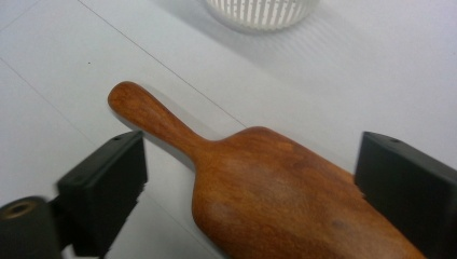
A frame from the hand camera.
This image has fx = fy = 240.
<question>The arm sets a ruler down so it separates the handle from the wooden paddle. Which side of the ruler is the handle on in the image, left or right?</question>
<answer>Left</answer>
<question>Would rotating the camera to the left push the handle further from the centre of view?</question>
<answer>No</answer>
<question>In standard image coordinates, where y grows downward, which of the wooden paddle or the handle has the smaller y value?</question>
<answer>The handle</answer>
